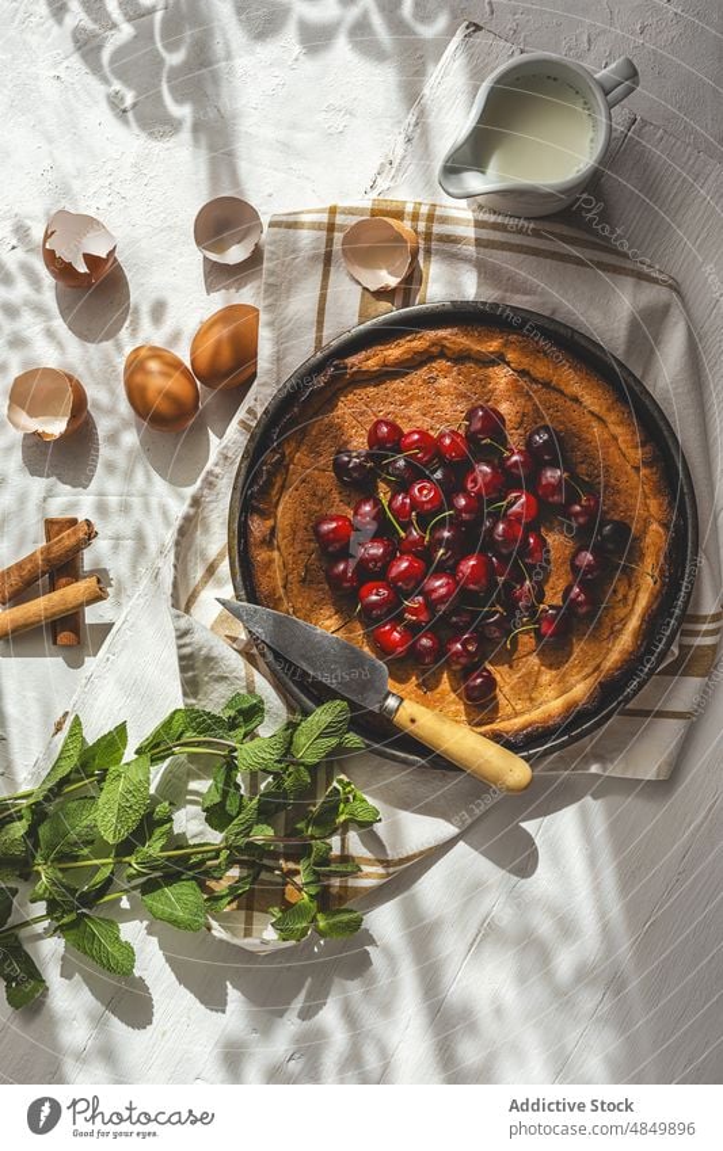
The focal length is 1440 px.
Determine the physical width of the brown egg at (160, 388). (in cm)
Roughly 4.2 centimetres.
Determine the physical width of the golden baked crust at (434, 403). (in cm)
Roughly 24.4 centimetres.
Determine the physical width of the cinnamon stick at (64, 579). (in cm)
Roughly 1.6 centimetres.
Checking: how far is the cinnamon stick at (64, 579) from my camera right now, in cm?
Its depth is about 91.3 centimetres.
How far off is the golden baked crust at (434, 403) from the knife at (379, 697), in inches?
Approximately 7.1 inches.
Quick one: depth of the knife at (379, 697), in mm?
Estimated at 837 millimetres.
